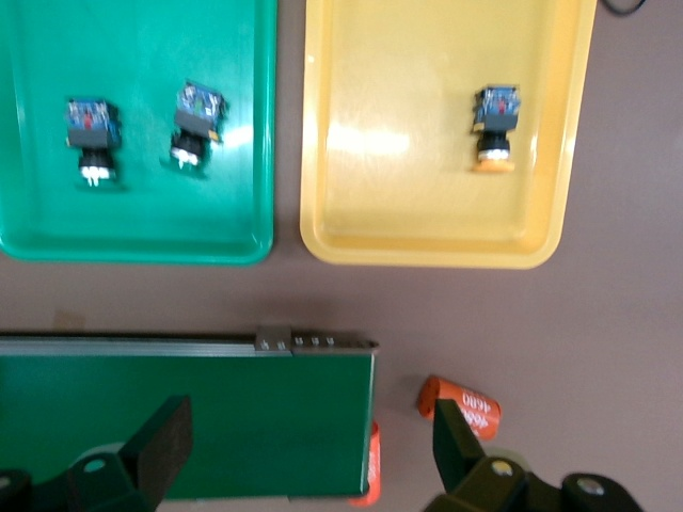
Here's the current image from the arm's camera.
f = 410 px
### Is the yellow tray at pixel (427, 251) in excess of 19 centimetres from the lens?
Yes.

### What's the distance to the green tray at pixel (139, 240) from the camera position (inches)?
Roughly 15.8 inches from the viewpoint.

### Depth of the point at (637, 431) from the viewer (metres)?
Depth: 0.508 metres.

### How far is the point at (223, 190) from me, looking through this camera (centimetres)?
40.2 centimetres.

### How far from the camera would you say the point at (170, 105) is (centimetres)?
Somewhere near 38.3 centimetres.

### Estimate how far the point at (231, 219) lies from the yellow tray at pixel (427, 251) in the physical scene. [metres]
About 0.198 metres apart.

